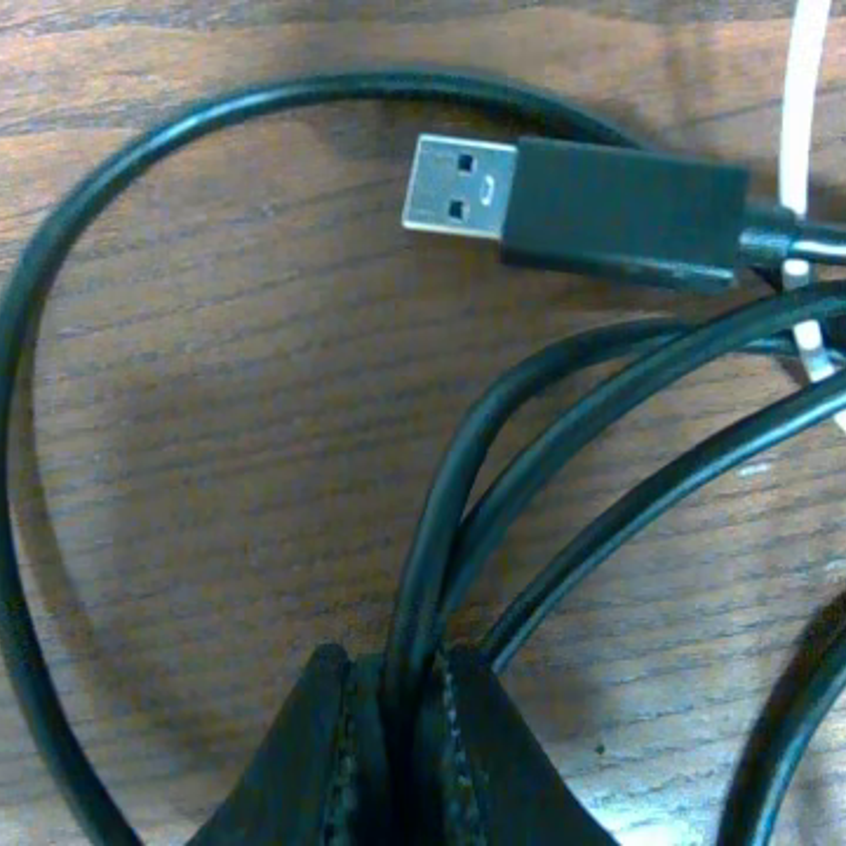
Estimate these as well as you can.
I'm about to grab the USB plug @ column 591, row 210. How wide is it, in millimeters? 16 mm.
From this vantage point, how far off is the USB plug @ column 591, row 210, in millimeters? 96 mm.
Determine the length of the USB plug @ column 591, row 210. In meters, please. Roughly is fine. 0.04 m.
